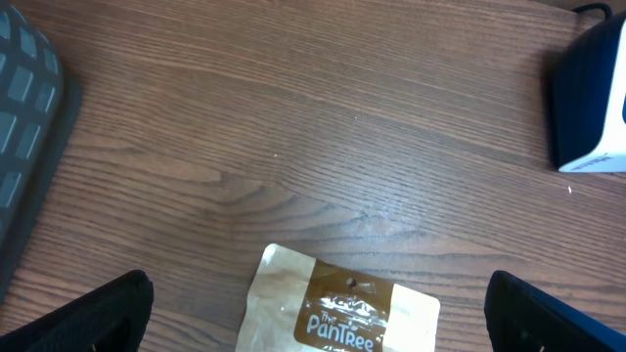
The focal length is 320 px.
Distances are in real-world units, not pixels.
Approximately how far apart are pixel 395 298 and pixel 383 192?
0.090m

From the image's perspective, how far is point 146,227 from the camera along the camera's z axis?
0.889 ft

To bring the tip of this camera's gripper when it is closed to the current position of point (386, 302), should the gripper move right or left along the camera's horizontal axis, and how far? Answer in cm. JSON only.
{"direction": "right", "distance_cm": 6.1}

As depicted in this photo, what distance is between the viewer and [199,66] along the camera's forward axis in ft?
0.963

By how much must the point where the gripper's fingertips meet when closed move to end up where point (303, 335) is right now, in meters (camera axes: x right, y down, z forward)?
(-0.006, 0.086, 0.144)

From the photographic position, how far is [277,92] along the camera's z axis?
11.54 inches

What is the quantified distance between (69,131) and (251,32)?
0.185 m

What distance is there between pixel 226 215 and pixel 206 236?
2.4 centimetres

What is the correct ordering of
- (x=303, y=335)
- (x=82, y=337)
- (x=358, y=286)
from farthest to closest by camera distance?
(x=358, y=286) → (x=303, y=335) → (x=82, y=337)

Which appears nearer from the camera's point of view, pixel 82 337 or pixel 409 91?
pixel 82 337

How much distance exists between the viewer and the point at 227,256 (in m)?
0.270

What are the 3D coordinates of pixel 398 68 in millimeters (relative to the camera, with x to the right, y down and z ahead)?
(81, -103, 301)

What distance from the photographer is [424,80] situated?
30.0 centimetres

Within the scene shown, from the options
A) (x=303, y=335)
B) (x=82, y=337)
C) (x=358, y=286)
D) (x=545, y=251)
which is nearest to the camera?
(x=82, y=337)

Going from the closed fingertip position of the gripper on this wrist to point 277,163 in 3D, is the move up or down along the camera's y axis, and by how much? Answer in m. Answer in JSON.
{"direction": "up", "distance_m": 0.045}

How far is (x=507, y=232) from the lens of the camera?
28.3 cm

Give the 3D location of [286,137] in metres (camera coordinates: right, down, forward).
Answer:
(-0.025, -0.036, 0.287)

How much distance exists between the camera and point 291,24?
0.303 metres

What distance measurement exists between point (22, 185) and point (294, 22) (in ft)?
0.851

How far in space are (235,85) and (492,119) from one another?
243mm

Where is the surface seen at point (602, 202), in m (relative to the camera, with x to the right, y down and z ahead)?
(0.266, 0.024, 0.290)

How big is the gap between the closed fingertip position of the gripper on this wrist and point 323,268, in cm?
17.7

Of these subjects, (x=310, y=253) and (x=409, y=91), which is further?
(x=409, y=91)

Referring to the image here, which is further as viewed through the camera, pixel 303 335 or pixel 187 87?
pixel 187 87

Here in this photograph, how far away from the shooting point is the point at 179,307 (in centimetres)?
26.3

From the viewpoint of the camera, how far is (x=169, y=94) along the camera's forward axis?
28.9cm

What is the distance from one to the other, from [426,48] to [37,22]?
366mm
